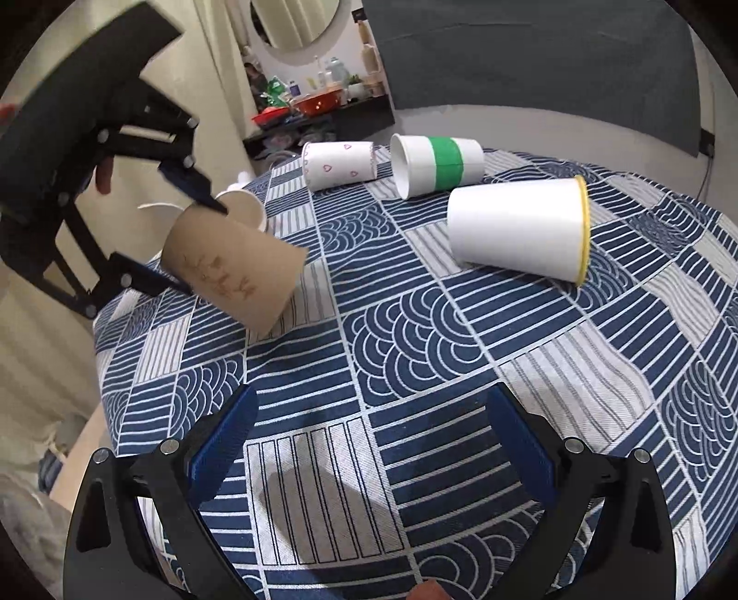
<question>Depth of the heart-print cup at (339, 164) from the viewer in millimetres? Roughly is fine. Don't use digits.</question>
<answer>three hundred twenty-five millimetres</answer>
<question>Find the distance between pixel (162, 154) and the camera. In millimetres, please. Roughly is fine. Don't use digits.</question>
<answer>one hundred twelve millimetres</answer>
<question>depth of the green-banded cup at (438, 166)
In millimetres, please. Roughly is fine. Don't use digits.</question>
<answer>two hundred forty-seven millimetres</answer>
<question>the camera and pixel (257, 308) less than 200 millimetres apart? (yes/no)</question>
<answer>yes</answer>
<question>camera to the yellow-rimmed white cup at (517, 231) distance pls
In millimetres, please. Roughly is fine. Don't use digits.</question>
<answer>one hundred forty-five millimetres</answer>
